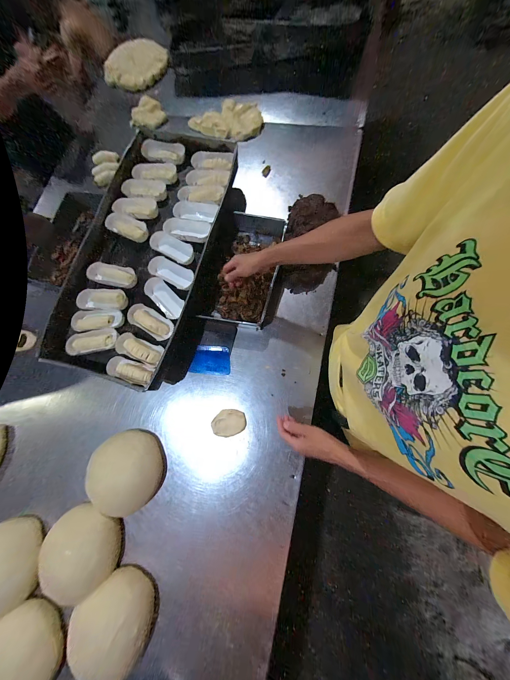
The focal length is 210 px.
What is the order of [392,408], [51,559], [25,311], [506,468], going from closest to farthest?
[506,468]
[392,408]
[51,559]
[25,311]

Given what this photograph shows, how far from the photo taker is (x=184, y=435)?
0.612 m

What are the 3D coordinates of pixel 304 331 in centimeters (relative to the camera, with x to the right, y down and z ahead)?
(15.5, -2.7, 67.0)

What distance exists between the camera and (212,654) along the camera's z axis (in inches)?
21.33

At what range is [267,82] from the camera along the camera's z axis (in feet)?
2.962

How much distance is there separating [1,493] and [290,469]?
817mm

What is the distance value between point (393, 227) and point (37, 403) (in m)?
1.026

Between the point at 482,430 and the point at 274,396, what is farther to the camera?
the point at 274,396

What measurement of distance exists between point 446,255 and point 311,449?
1.330 ft

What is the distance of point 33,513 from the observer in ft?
1.978

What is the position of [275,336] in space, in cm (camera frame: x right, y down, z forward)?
(6.6, -1.1, 67.3)

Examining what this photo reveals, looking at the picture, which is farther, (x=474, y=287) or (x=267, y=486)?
(x=267, y=486)

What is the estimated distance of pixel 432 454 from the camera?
0.211 m

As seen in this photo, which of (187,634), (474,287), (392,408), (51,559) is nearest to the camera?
(474,287)

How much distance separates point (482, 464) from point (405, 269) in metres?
0.212

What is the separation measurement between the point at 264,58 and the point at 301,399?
1265 mm

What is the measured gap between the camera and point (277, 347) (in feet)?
2.171

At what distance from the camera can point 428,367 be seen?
22.0cm

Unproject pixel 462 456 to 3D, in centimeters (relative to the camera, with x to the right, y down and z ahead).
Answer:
(17.5, 9.8, 18.1)

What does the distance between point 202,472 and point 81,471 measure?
408 millimetres

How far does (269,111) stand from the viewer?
826 mm

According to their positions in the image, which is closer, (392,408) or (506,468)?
(506,468)

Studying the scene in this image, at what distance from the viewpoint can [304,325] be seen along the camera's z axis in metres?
0.676
